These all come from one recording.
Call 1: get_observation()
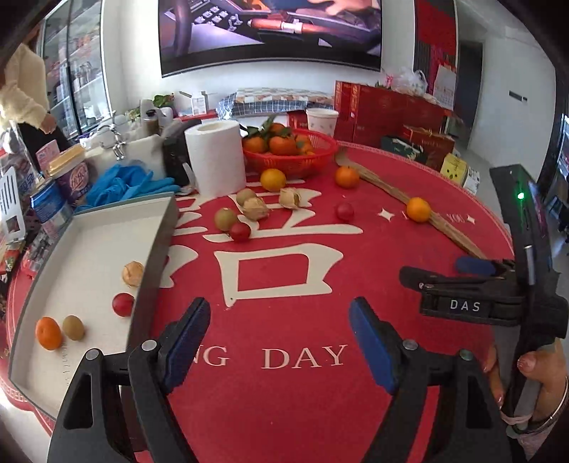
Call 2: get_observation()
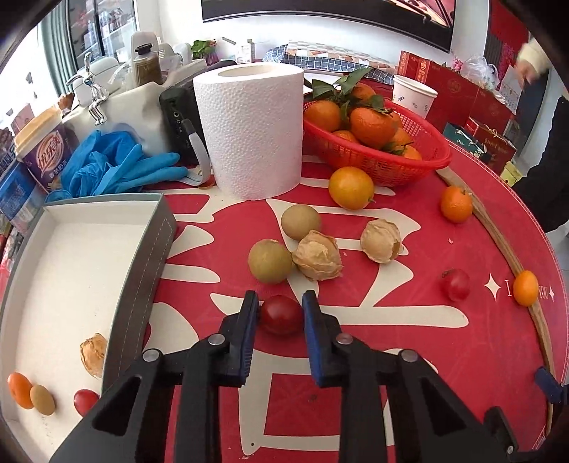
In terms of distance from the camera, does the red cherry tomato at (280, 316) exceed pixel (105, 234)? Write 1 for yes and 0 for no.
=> 0
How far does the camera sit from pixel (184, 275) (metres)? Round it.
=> 0.14
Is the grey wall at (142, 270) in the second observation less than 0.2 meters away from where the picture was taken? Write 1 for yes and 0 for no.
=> 1
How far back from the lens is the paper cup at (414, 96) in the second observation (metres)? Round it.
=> 0.21
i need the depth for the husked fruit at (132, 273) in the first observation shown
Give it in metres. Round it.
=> 0.18
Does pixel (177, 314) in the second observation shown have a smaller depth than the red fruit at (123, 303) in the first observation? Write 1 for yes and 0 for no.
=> 1
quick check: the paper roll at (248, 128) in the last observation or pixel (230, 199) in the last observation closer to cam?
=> paper roll at (248, 128) in the last observation
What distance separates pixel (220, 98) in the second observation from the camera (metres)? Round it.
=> 0.11
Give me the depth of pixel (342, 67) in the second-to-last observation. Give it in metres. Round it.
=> 1.37
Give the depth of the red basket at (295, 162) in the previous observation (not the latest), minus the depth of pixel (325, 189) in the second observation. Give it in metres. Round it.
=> 0.12
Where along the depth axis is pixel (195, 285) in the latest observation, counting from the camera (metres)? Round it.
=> 0.14
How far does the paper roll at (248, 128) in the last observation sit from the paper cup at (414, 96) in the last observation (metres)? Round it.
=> 0.26
